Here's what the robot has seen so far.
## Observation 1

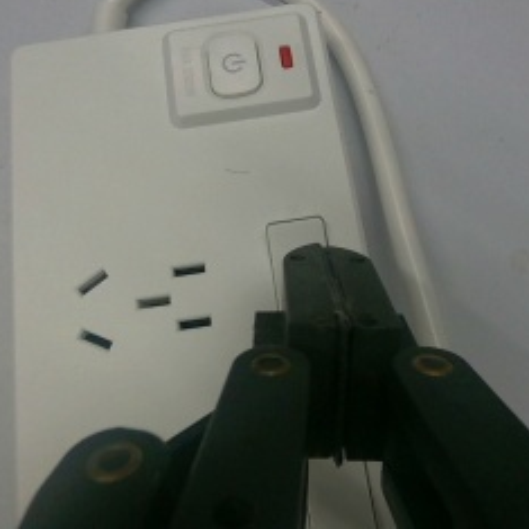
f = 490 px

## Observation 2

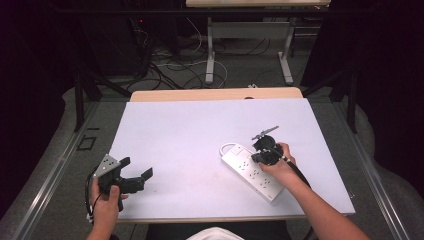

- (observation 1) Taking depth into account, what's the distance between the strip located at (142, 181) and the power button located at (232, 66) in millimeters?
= 37
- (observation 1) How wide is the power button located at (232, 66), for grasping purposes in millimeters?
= 13
